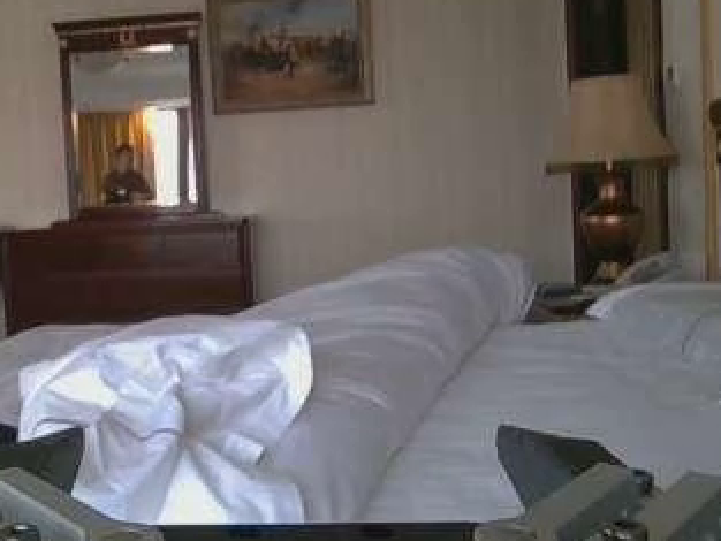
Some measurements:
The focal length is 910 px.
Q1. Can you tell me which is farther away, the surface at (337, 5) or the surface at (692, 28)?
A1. the surface at (337, 5)

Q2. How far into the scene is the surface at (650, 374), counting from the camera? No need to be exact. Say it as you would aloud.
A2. six feet

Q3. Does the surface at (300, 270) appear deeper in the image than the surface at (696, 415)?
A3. yes

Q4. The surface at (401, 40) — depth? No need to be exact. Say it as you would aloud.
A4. fifteen feet

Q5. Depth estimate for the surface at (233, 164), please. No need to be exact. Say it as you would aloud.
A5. fifteen feet

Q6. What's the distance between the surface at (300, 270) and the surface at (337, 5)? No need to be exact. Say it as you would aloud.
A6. four feet

